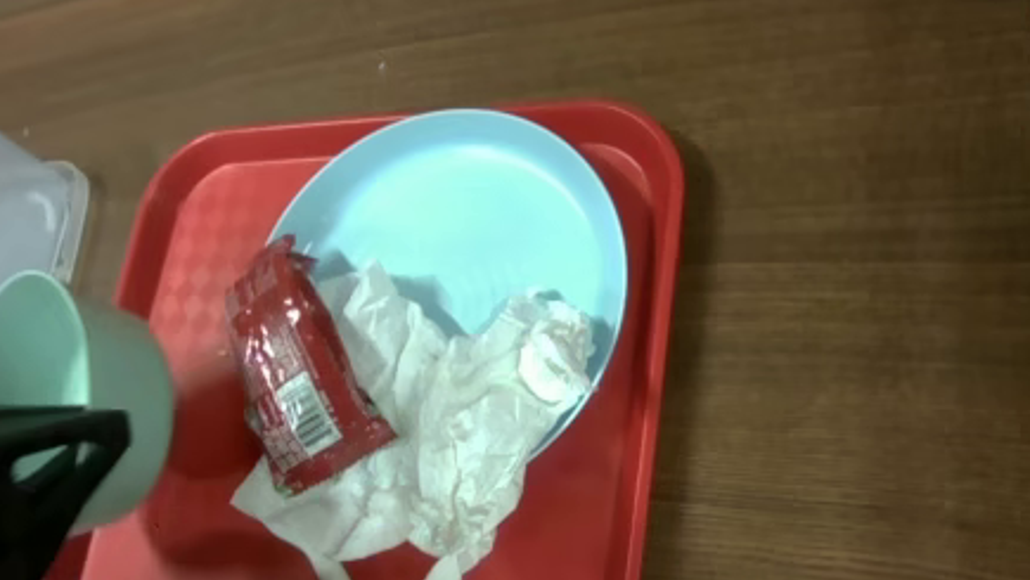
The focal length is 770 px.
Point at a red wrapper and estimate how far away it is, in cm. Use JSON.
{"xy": [318, 424], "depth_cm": 31.8}
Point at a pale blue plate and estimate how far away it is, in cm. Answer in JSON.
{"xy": [460, 200], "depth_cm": 36.4}
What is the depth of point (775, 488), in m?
0.29
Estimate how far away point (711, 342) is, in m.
0.31
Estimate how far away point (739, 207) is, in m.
0.32
